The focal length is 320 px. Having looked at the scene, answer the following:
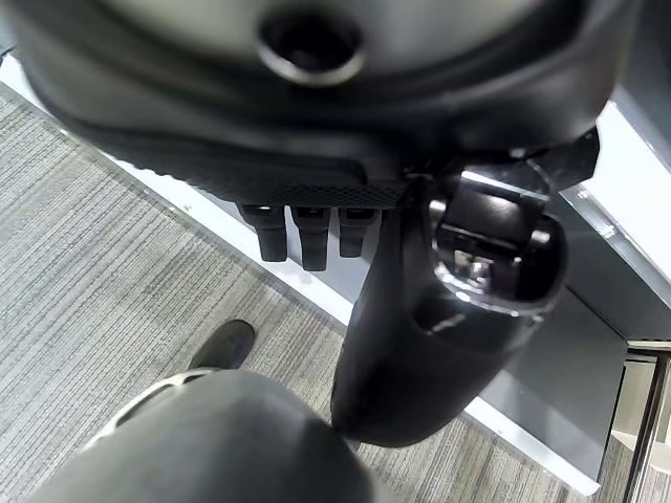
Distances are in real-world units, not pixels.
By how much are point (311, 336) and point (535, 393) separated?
16.09 inches

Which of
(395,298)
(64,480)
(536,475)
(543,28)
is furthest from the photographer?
(536,475)

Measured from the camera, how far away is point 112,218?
20.51 inches

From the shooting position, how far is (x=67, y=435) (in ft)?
1.540

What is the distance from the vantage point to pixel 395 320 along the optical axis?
6.1cm

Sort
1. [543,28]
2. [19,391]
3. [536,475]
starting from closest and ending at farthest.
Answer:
[543,28], [19,391], [536,475]

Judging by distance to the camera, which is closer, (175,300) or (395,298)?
(395,298)

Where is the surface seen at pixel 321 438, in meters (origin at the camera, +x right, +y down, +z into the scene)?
(-0.009, 0.054, 0.099)

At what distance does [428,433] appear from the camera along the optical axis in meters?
0.082

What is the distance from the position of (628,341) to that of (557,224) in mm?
872

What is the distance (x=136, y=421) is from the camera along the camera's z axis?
9.9 cm

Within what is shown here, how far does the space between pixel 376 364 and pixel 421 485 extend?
2.327 feet

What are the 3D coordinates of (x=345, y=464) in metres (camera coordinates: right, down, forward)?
(-0.001, 0.057, 0.091)

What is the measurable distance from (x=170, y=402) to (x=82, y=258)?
540mm

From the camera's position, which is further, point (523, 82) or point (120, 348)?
point (120, 348)

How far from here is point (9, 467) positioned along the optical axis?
44.1 cm

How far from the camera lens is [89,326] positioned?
494 millimetres

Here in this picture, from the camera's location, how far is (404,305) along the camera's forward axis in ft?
0.191

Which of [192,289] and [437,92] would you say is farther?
[192,289]

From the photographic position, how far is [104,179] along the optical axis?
0.524 m

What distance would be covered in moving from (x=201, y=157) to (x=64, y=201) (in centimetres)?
62.0

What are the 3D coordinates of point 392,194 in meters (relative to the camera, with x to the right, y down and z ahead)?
(0.010, -0.016, 0.073)

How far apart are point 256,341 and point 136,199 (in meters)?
0.312
